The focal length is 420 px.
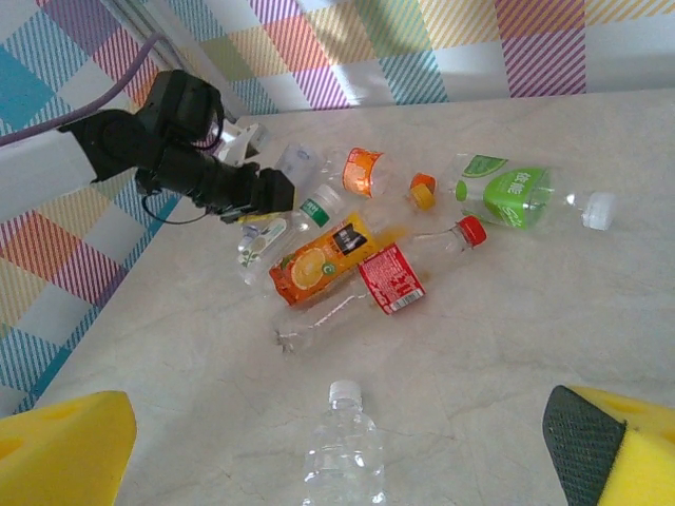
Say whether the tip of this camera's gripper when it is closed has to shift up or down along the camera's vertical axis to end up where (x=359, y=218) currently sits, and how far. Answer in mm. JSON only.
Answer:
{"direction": "up", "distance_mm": 75}

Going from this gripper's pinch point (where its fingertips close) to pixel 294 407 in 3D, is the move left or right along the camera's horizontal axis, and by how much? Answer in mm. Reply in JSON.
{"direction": "left", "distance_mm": 41}

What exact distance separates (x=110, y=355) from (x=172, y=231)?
0.234 meters

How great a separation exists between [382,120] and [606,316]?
0.420 meters

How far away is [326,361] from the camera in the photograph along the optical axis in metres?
0.451

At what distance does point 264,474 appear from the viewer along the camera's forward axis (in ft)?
1.348

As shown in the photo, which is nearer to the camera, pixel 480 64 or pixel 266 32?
pixel 480 64

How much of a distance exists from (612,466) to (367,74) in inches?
25.13

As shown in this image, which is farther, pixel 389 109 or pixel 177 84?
pixel 389 109

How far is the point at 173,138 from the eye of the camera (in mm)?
442

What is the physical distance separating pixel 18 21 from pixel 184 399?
60.9cm

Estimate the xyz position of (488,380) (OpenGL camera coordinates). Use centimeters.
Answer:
(13.8, -11.1, -36.3)

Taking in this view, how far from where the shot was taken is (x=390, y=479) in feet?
1.167

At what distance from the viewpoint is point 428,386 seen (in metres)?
0.385

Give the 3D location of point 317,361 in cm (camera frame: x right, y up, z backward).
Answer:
(-1.6, -11.7, -45.6)

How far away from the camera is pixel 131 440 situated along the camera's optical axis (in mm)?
93

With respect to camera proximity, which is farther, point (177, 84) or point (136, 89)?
point (136, 89)

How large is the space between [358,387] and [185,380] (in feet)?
0.845

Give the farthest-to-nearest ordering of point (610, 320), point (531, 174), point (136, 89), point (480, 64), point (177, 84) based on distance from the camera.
point (136, 89)
point (480, 64)
point (177, 84)
point (531, 174)
point (610, 320)

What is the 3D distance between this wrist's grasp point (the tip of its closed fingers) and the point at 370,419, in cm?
32.6

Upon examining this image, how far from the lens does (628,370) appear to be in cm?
32.0

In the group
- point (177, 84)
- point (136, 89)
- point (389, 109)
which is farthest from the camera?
point (136, 89)

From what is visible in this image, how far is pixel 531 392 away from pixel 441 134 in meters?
0.354

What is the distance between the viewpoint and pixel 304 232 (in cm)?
54.5

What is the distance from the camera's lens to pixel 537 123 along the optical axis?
0.494 meters

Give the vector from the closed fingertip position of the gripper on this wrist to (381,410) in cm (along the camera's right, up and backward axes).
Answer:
(4.5, -11.4, -30.1)

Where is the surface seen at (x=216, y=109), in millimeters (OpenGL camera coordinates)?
(-131, 165, -468)
